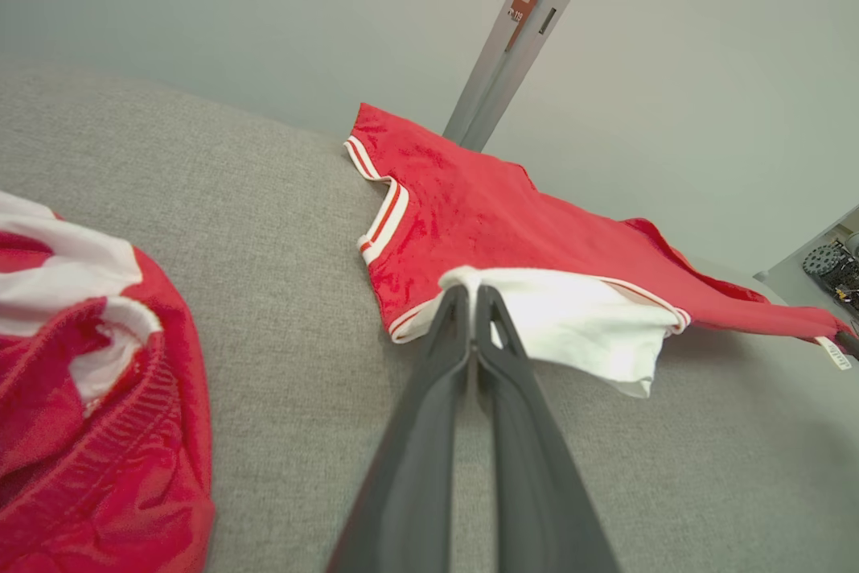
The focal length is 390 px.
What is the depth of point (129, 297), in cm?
13.9
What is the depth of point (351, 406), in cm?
18.4
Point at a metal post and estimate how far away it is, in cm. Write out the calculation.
Position in the image: (497, 72)
Opposite edges: (480, 52), (524, 78)
Size in pixels = sqrt((524 - 480)^2 + (78 - 52)^2) = 51 px
Real size ≈ 7.8 cm
Depth = focal length * real size / size in pixels = 390 * 7.8 / 51 = 59.6 cm
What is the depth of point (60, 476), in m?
0.107
